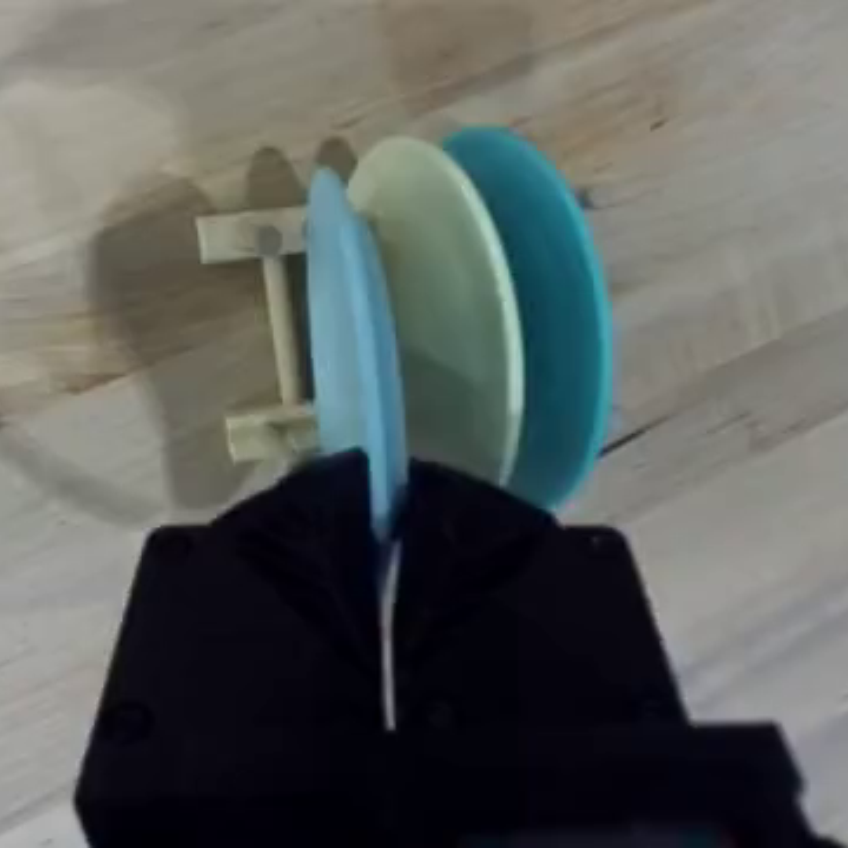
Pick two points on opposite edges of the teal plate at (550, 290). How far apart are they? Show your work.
True size: about 9.6 cm
Edges: (509, 132), (576, 488)
Size in the image = sqrt((576 - 509)^2 + (488 - 132)^2) = 362 px
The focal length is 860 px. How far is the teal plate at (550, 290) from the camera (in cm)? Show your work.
Depth = focal length * true size / size in the image = 860 * 9.6 / 362 = 22.8 cm
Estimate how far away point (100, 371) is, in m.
0.293
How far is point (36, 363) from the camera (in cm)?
28.7
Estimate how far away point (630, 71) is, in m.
0.326
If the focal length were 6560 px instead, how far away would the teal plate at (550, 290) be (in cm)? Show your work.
Depth = focal length * true size / size in the image = 6560 * 9.6 / 362 = 174.0 cm
